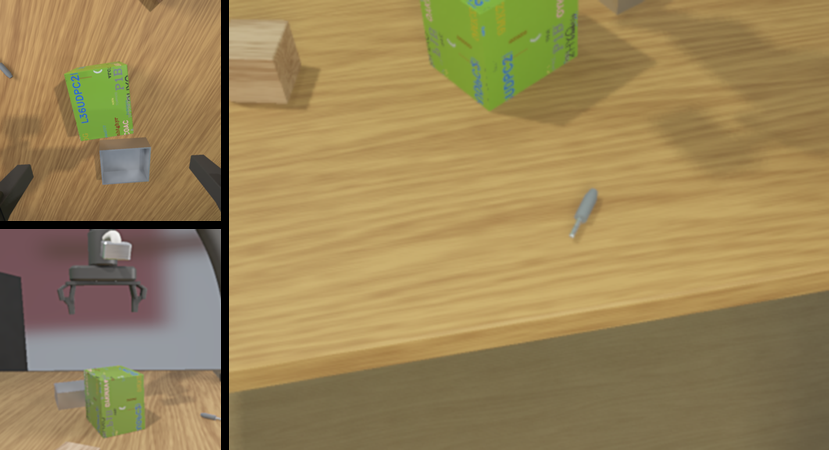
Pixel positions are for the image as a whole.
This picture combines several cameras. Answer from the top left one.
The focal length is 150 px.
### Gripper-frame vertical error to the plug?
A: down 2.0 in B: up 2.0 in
B

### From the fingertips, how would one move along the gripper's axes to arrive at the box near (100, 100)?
left 0.4 in; up 0.7 in; forward 4.2 in

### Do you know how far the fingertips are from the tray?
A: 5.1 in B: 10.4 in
B

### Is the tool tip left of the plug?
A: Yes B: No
B

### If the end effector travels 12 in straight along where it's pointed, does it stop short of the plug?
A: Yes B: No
B

